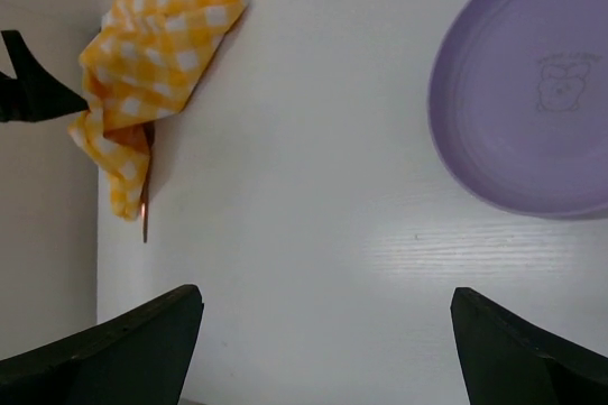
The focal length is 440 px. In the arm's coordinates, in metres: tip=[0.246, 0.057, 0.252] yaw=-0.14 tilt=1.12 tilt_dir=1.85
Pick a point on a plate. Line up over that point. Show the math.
Plate: at (568, 97)
Spot straight below the gripper: (537, 288)
Error right in the picture ≈ 0.028 m
Error up in the picture ≈ 0.140 m
Picture right, in the arm's axes = (cos(yaw), sin(yaw)) = (cos(-0.14), sin(-0.14)) = (0.990, -0.140)
Picture up, in the arm's axes = (-sin(yaw), cos(yaw)) = (0.140, 0.990)
Move = error right × picture right + error up × picture up = 0.028 × (0.990, -0.140) + 0.140 × (0.140, 0.990) = (0.047, 0.135) m
New position = tip + move = (0.246, 0.057) + (0.047, 0.135) = (0.293, 0.192) m
Length of the move = √(0.047² + 0.135²) = 0.143 m
Already lined up (within 0.02 m)? 0.143 ≥ 0.02, so no
